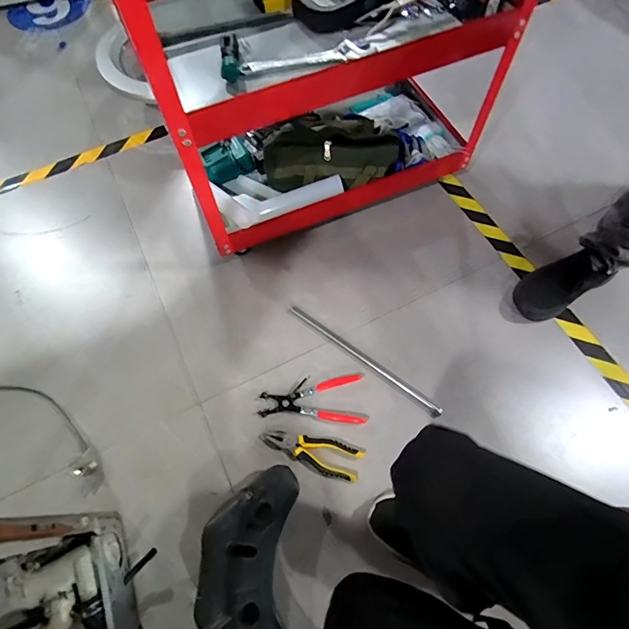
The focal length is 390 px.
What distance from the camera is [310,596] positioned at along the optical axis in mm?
638

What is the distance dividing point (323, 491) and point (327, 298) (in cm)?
39.1

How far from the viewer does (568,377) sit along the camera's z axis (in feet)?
2.50

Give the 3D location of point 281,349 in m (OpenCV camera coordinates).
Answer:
(-0.070, 0.073, 0.828)

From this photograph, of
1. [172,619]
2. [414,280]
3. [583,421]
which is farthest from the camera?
[414,280]

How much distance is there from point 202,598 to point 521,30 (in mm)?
980

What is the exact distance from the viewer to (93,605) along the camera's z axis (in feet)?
1.86

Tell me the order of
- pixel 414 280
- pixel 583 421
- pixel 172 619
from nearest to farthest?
pixel 172 619 → pixel 583 421 → pixel 414 280

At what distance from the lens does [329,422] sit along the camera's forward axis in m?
0.76

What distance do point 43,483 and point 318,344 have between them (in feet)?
1.83

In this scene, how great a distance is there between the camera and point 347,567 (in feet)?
2.16

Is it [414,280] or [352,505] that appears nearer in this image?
[352,505]

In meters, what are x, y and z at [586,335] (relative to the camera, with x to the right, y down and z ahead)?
(0.551, 0.043, 0.794)

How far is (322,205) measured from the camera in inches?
34.82

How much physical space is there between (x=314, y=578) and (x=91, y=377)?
0.56 metres

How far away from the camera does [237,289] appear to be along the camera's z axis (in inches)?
34.08

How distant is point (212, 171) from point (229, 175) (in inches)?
1.48

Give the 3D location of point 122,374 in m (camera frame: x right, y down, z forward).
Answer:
(-0.390, 0.121, 0.795)

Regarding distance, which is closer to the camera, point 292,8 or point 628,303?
point 292,8

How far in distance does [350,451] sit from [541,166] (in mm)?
838

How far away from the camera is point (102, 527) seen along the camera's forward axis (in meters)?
0.62

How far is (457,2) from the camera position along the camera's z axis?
2.123 ft

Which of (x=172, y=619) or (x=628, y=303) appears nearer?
(x=172, y=619)
